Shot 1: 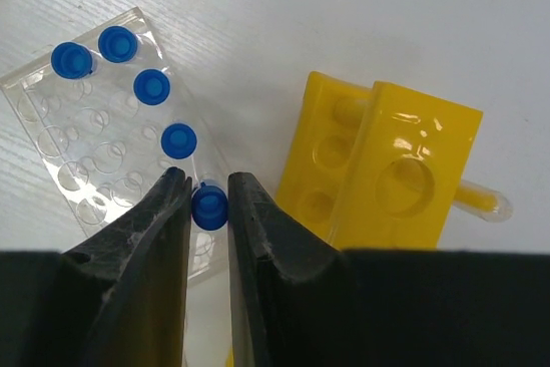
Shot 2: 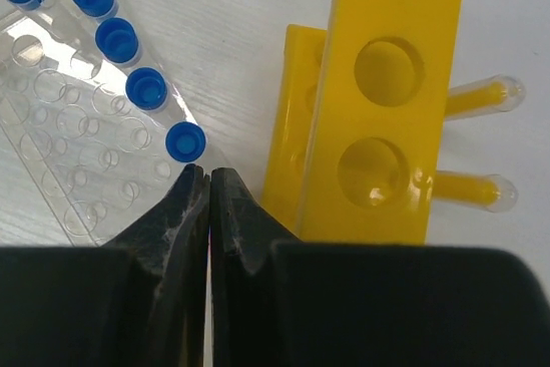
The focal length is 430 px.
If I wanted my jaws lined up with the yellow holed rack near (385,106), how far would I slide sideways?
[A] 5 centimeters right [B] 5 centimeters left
[A]

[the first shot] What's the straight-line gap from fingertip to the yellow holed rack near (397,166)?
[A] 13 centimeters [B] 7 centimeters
[B]

